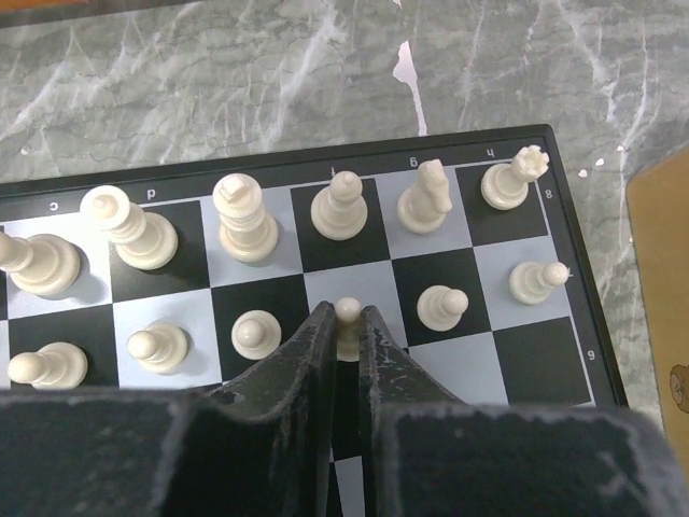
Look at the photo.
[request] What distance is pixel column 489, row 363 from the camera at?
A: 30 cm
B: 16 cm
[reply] B
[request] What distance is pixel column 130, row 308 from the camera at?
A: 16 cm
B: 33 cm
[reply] A
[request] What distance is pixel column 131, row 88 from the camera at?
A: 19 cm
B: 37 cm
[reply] A
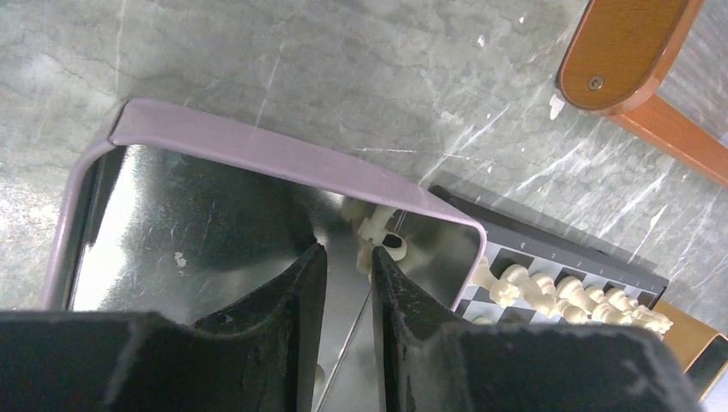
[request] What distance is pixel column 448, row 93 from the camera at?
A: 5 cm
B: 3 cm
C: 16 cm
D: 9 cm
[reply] C
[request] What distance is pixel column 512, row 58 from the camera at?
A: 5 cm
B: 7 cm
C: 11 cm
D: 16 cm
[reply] D
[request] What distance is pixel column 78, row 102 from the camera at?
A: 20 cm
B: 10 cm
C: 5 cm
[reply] B
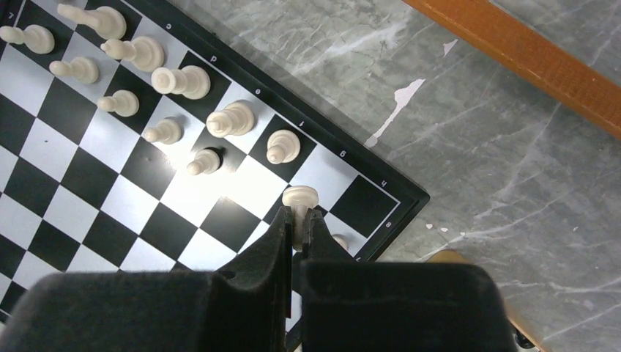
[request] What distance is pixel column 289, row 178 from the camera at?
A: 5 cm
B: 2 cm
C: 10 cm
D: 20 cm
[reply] D
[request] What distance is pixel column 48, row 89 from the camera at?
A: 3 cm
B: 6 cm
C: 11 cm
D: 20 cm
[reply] D
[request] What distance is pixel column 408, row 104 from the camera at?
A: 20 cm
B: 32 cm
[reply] A
